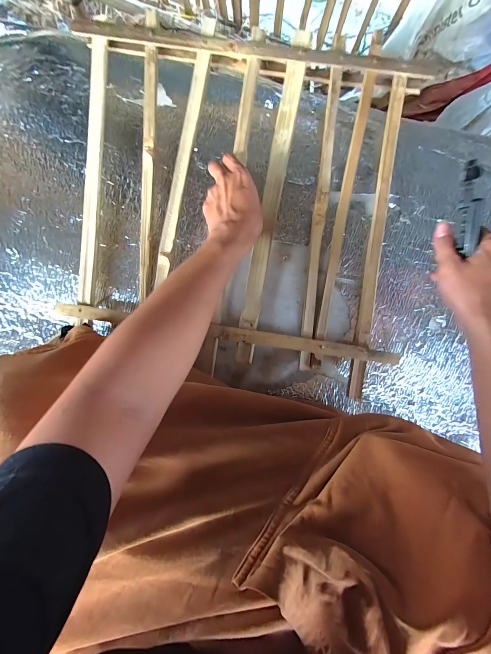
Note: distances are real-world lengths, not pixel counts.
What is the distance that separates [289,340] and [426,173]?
13.68 inches

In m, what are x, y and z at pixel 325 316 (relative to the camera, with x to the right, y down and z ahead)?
(0.124, -0.016, 0.439)

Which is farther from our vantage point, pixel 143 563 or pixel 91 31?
pixel 91 31

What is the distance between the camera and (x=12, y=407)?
0.245m

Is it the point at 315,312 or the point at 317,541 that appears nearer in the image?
the point at 317,541

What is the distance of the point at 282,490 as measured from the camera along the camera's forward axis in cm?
31.2

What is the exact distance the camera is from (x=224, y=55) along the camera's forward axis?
405mm

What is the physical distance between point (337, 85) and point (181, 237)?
32.6 centimetres

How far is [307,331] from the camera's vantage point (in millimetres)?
441

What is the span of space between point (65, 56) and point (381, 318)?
65.7 centimetres

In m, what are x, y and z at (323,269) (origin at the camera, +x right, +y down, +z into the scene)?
(0.122, -0.090, 0.440)

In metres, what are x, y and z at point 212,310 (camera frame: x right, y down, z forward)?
(-0.036, -0.019, 0.310)

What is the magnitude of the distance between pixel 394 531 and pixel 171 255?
1.392ft

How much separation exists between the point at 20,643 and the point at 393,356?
0.458 meters

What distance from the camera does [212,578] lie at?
0.877 ft

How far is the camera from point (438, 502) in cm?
26.9

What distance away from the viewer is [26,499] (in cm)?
15.5

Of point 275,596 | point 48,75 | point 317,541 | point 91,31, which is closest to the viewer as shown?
point 275,596

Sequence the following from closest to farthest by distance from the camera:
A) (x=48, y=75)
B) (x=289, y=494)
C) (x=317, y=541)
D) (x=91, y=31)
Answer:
1. (x=317, y=541)
2. (x=289, y=494)
3. (x=91, y=31)
4. (x=48, y=75)

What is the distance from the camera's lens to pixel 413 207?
1.474 feet

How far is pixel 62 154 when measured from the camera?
1.438 ft

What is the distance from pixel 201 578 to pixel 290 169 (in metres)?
0.536
